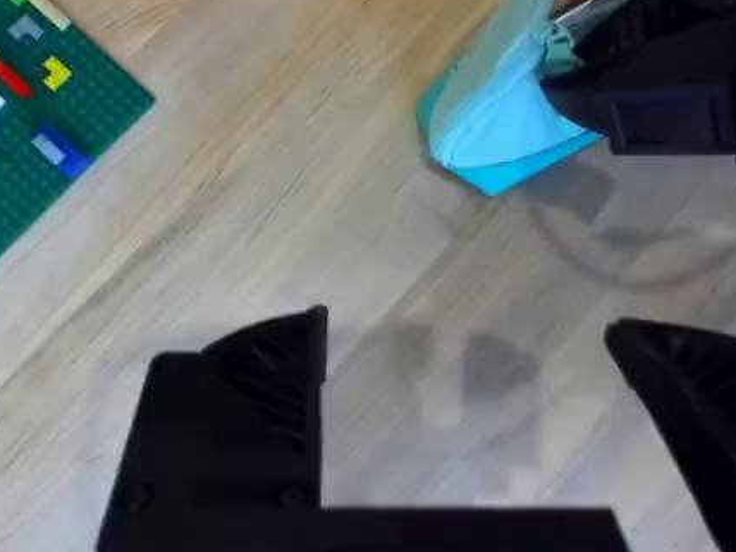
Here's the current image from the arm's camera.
Input: Give the depth of pixel column 54, row 351 relative to the camera.
(A) 36.0 centimetres
(B) 75.6 centimetres
Output: (A)
Input: What's the camera's distance to the light blue bag seen at column 506, row 114?
(A) 17.3 centimetres
(B) 67.8 centimetres
(C) 34.2 centimetres
Output: (C)
Input: I need to know: is pixel column 647, row 207 over 20 centimetres from the camera?
(A) No
(B) Yes
Output: (B)
Input: Report the depth value at pixel column 315, row 6.
(A) 75.2 centimetres
(B) 41.3 centimetres
(C) 137.0 centimetres
Output: (B)
Input: Compute the depth of pixel column 318, row 100 in camera coordinates.
(A) 20.2 centimetres
(B) 79.9 centimetres
(C) 40.1 centimetres
(D) 159.1 centimetres
Output: (C)
